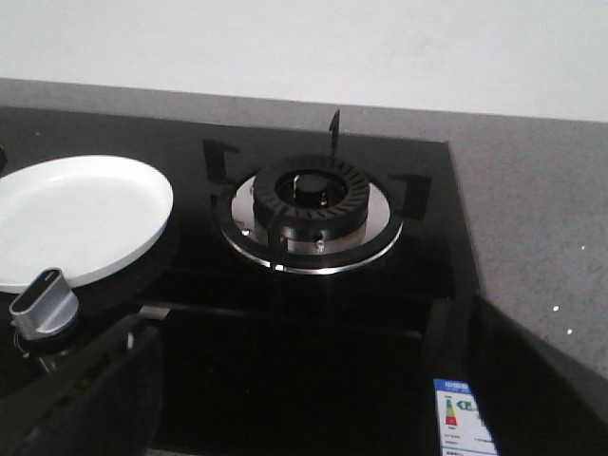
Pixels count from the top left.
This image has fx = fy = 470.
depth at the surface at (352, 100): 67.7 centimeters
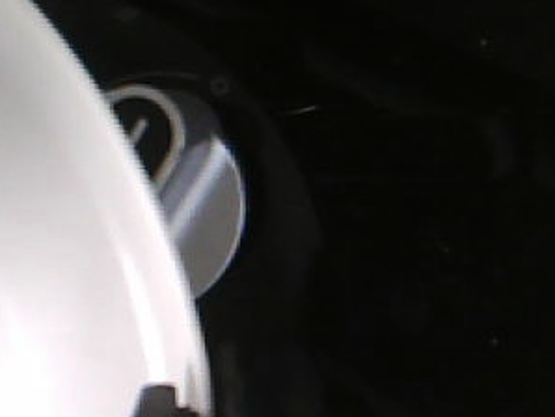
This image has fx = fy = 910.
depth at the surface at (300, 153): 17.5 centimeters
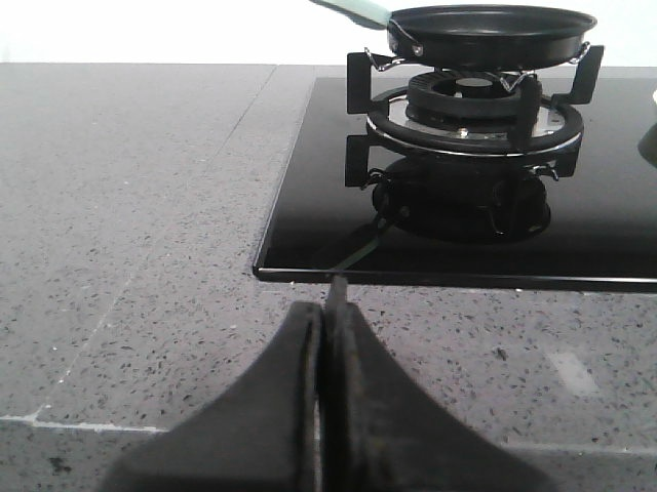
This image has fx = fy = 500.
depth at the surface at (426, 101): 40.4 centimeters
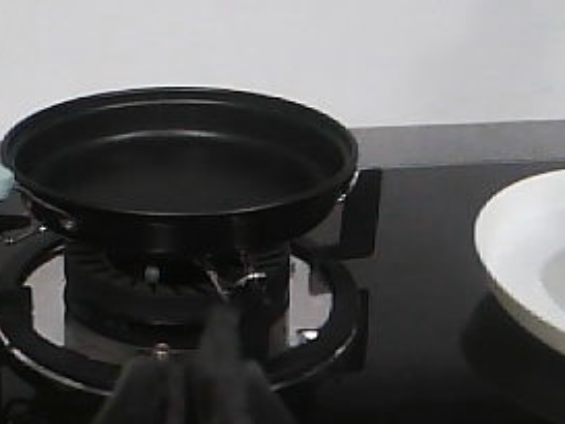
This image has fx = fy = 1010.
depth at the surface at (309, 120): 51.5 centimeters
